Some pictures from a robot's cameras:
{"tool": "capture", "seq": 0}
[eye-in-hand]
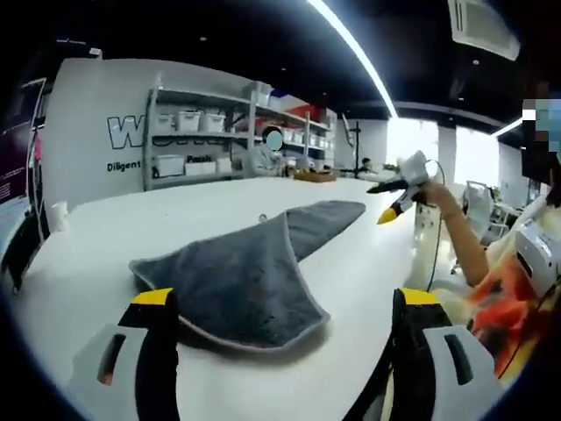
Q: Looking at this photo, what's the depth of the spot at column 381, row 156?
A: 5.11 metres
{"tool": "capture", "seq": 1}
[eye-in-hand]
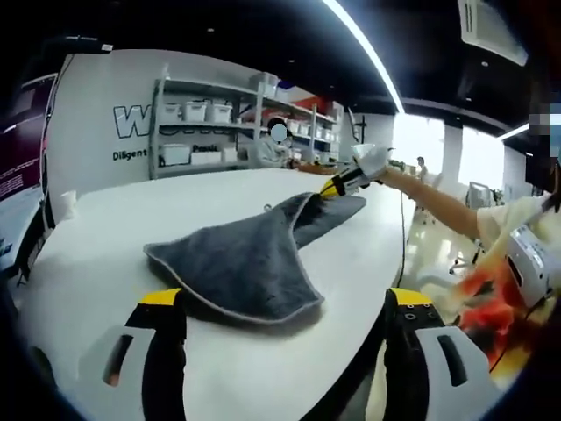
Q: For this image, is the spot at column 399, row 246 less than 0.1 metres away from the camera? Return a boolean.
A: False
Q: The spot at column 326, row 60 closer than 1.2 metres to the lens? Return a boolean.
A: False
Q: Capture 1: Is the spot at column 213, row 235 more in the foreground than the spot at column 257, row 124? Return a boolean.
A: True
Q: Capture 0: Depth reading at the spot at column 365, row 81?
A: 3.07 metres
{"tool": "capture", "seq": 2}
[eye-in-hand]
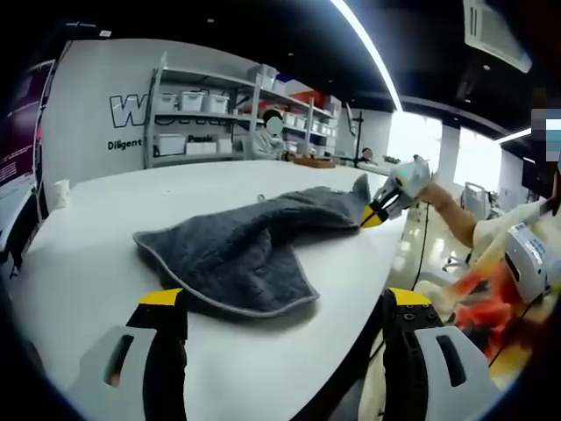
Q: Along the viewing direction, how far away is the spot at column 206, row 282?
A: 0.19 metres
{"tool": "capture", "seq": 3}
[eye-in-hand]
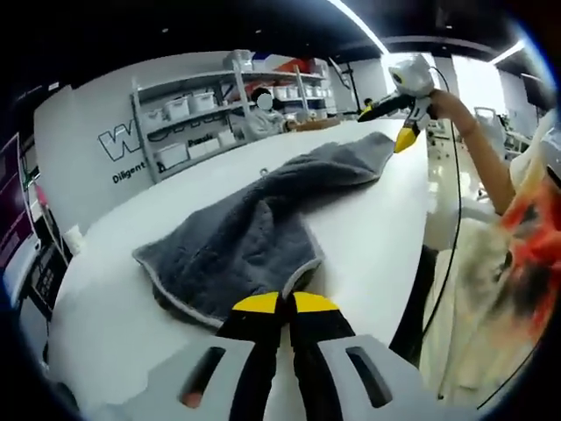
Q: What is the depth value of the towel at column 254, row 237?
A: 0.19 metres
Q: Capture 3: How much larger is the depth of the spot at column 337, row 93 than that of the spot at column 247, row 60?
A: 2.47 metres
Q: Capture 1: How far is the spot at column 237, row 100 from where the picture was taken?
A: 2.84 metres
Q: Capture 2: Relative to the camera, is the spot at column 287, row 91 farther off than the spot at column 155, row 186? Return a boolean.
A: True
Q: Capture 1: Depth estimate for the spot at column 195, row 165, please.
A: 2.27 metres
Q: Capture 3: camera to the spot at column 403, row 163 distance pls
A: 0.36 metres
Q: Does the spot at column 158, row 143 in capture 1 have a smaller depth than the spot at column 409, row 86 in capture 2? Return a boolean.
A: True
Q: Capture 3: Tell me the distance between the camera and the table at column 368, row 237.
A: 0.19 metres
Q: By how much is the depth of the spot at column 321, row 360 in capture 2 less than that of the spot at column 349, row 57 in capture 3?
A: 3.80 metres
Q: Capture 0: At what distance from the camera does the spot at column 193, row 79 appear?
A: 2.18 metres
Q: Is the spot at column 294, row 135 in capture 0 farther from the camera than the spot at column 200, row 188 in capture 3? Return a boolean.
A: True
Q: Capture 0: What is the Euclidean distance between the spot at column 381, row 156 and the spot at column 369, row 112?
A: 1.45 metres
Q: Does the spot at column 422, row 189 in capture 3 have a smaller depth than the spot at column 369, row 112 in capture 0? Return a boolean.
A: True
